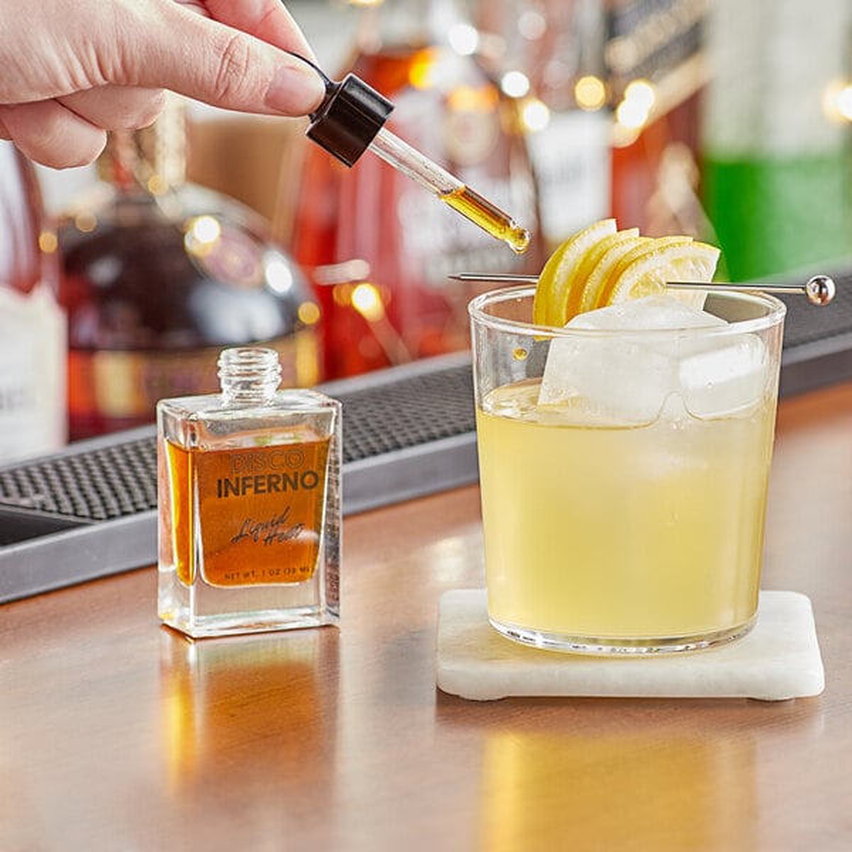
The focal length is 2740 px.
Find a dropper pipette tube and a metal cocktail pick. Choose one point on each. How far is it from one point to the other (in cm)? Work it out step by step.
Dropper pipette tube: pixel (369, 131), depth ≈ 74.3 cm
Metal cocktail pick: pixel (810, 287), depth ≈ 70.9 cm
Offset in the image plane ≈ 12.3 cm
Depth offset = 74.3 - 70.9 = 3.4 cm
Distance = √(offset in the image plane² + depth offset²) = √(12.3² + 3.4²) = 12.8 cm
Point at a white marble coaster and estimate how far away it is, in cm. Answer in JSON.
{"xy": [653, 675], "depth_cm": 71.2}
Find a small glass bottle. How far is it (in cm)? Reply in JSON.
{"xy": [249, 504], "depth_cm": 76.7}
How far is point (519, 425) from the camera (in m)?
0.72
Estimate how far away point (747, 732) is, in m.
0.70
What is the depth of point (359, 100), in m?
0.74
